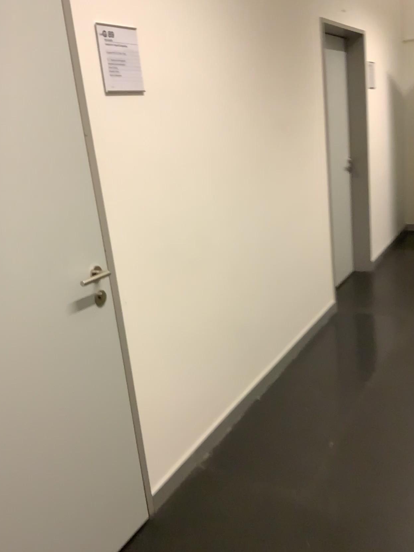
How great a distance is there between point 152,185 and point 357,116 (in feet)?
10.5

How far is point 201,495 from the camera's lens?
215cm

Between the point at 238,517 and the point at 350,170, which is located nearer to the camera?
the point at 238,517

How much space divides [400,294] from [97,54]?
10.5 feet

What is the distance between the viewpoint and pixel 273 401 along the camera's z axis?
2.80 meters

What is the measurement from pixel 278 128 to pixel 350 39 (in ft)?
6.60

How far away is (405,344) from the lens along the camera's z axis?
3.27 meters

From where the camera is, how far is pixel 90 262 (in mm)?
1748

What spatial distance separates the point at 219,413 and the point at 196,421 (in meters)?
0.21

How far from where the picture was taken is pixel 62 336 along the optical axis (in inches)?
64.8

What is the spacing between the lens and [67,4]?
161 centimetres

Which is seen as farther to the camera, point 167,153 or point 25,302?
point 167,153

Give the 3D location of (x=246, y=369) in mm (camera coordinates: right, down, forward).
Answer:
(210, 496, 2844)

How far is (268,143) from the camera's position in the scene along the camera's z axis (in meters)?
2.93

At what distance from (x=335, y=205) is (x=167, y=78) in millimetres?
2624

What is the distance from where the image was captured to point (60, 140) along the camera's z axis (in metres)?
1.61

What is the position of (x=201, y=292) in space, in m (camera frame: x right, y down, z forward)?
(-0.02, 0.07, 2.40)

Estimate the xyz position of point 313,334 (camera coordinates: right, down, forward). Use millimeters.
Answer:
(710, 389, 3560)

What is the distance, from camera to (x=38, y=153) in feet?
5.01

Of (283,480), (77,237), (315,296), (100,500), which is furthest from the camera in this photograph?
(315,296)

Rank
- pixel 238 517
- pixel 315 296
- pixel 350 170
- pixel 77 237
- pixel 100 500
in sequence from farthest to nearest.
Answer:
pixel 350 170, pixel 315 296, pixel 238 517, pixel 100 500, pixel 77 237

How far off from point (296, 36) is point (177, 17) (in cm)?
133

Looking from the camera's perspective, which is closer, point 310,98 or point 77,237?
point 77,237
